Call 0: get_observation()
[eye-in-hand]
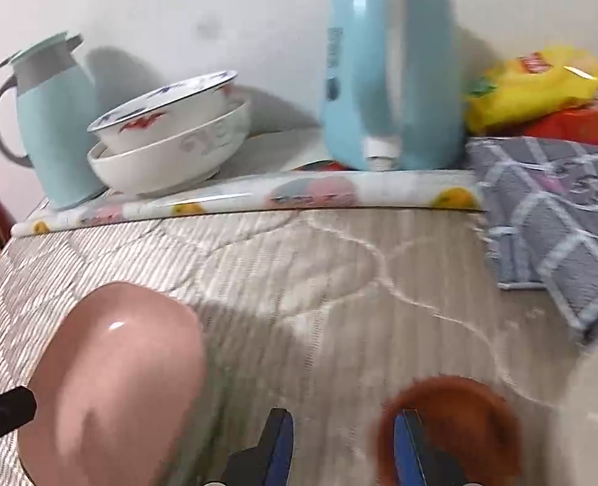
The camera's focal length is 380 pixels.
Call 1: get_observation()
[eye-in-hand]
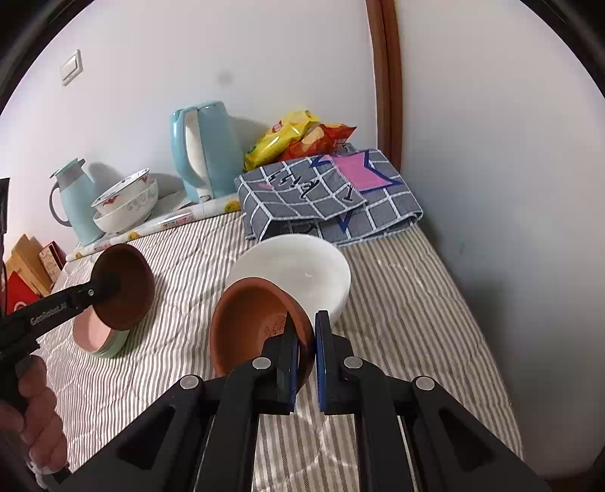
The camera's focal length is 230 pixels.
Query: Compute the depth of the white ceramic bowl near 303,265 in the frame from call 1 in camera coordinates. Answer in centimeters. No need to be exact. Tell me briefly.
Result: 26 cm or so.
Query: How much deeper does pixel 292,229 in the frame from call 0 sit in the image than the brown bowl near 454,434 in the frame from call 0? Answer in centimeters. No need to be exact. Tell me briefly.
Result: Depth difference is 17 cm.
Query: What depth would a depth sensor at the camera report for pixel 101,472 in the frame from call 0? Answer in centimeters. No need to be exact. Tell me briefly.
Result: Depth: 18 cm.
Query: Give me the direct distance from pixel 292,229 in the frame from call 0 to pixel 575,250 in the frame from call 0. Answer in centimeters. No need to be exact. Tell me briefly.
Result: Close to 22 cm.
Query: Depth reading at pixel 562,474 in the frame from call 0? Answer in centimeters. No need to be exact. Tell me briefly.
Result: It's roughly 10 cm from the lens.
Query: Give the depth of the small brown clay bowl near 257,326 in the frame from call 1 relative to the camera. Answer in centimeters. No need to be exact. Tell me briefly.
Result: Depth: 13 cm.
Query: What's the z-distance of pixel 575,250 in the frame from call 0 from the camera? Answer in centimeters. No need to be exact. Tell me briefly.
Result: Somewhere near 18 cm.
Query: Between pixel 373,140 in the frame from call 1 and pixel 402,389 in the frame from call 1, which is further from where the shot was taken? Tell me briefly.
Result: The farther one is pixel 373,140 in the frame from call 1.
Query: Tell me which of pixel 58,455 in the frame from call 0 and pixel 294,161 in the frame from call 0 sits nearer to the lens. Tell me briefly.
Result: Pixel 58,455 in the frame from call 0, it seems.
